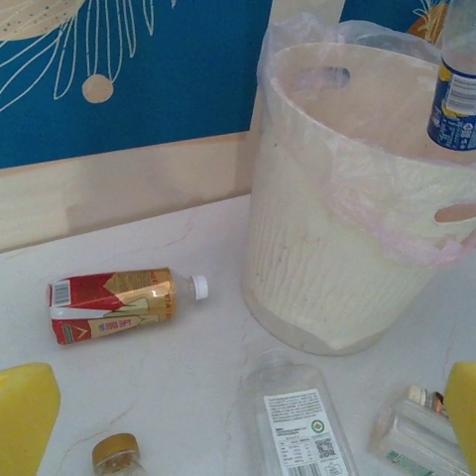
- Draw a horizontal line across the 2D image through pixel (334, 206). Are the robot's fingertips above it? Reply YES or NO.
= NO
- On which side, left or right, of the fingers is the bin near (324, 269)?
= right
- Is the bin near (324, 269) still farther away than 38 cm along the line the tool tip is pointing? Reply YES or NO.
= NO
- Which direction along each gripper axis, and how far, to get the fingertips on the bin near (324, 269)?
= right 7.4 cm / down 12.1 cm / forward 26.1 cm
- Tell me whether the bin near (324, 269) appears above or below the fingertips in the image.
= above
